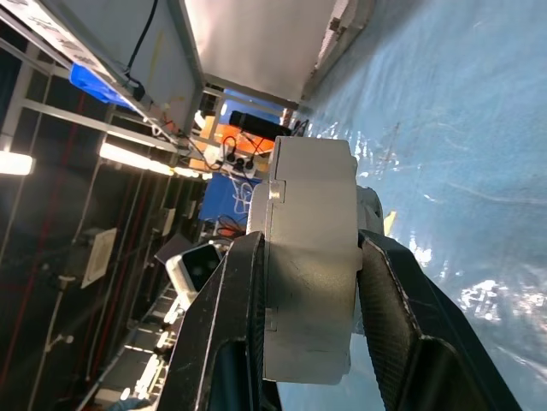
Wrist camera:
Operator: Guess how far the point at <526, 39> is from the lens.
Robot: About 20.8 cm
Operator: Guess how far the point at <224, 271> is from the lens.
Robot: About 7.5 cm
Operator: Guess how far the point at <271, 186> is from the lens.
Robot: About 9.8 cm
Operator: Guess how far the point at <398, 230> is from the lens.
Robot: About 29.4 cm
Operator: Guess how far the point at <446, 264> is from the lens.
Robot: About 21.8 cm
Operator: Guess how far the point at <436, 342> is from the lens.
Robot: About 6.0 cm
